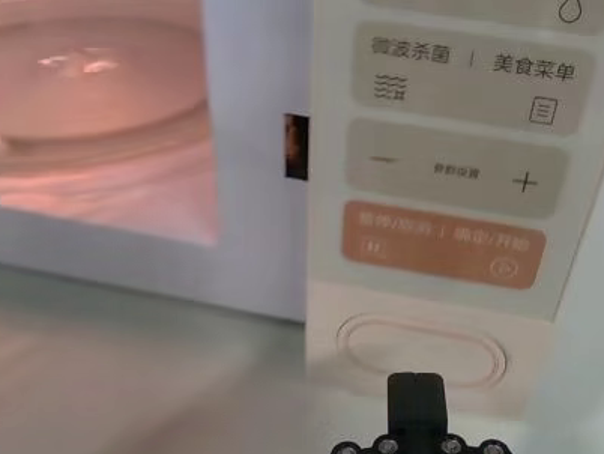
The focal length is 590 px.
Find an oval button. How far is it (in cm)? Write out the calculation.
Pixel: (383, 345)
Opposite edges: (338, 338), (505, 363)
Size in pixels = sqrt((505 - 338)^2 + (363 - 338)^2) = 169 px
Physical size ≈ 5.6 cm
Depth = focal length * physical size / size in pixels = 590 * 5.6 / 169 = 19.6 cm
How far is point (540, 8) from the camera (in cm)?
13.4
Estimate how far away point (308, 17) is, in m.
0.14
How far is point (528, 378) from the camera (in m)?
0.20
